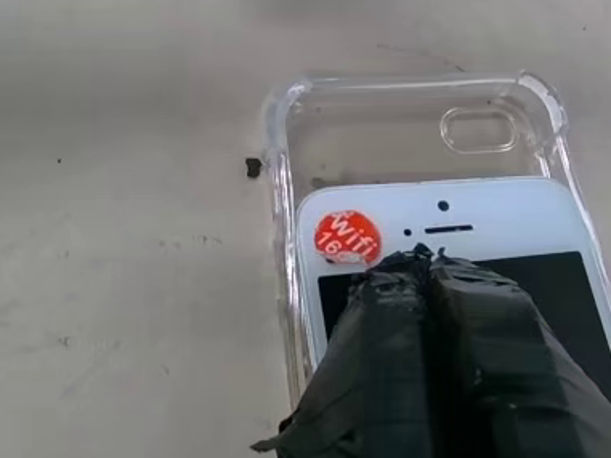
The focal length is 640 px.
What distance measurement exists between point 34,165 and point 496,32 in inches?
4.18

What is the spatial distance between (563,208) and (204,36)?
8.3 cm

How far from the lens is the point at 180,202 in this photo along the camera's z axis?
123 mm

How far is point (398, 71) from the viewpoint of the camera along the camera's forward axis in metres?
0.140

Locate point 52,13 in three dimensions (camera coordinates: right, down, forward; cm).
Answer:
(-5.1, -4.4, 13.2)

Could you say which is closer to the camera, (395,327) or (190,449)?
(395,327)

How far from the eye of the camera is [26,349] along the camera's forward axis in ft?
0.359

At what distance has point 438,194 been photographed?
119 millimetres

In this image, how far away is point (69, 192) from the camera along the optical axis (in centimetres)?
12.0

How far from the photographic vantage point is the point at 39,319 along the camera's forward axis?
111mm

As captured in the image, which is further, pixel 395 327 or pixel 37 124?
pixel 37 124

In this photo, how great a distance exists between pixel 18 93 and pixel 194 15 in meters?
0.039

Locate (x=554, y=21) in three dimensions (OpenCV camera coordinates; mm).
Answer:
(62, -52, 153)

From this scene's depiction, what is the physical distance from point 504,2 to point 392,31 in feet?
0.103

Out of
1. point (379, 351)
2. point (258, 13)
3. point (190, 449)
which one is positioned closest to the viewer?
point (379, 351)

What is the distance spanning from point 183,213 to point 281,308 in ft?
0.085

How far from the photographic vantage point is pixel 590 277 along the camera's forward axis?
120 millimetres

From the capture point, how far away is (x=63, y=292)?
0.373 ft

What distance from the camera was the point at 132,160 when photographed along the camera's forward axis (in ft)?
0.407

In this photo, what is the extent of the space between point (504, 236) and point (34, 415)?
0.291 feet

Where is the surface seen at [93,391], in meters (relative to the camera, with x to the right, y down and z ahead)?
(-0.035, 0.027, 0.108)

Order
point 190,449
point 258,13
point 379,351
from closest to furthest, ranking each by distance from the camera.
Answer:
1. point 379,351
2. point 190,449
3. point 258,13

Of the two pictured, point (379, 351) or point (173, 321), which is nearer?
point (379, 351)
